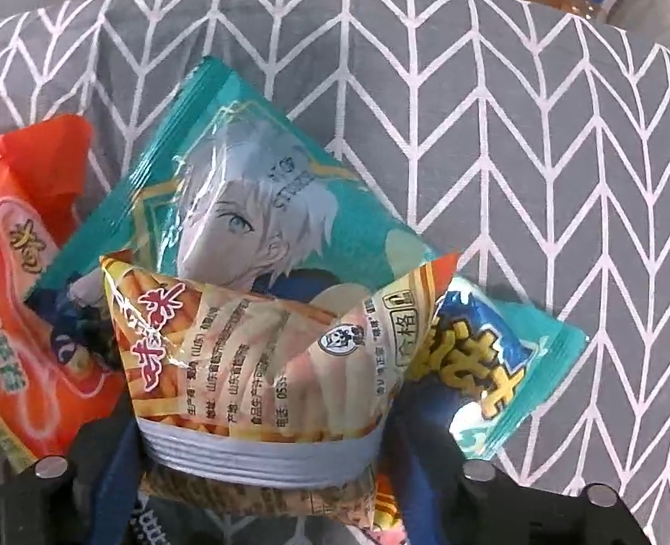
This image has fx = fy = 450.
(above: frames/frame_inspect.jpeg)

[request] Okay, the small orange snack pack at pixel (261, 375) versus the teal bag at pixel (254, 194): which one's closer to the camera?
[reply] I'd say the small orange snack pack.
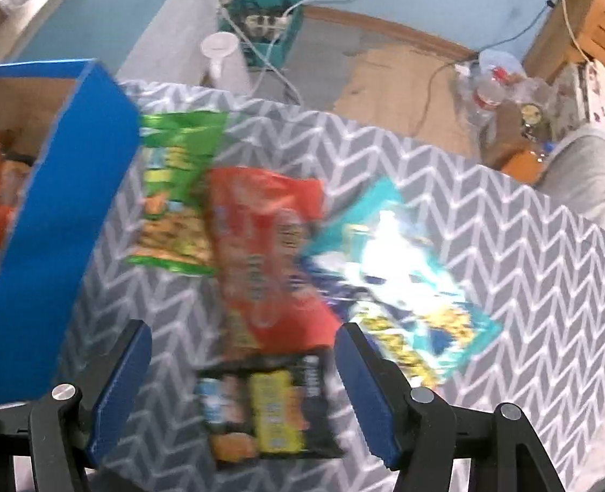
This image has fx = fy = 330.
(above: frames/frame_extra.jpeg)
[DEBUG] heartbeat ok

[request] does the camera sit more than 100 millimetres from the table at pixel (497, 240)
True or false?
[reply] True.
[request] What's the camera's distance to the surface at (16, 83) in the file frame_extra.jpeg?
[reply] The surface at (16, 83) in the file frame_extra.jpeg sits about 231 millimetres away.
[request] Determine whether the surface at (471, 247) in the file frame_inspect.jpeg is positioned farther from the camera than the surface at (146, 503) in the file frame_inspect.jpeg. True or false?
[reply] True.
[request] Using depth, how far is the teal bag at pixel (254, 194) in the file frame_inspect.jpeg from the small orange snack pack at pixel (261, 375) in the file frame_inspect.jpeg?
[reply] It comes to 56 millimetres.
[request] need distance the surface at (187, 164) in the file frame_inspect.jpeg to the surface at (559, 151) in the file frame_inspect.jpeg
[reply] That's roughly 136 millimetres.
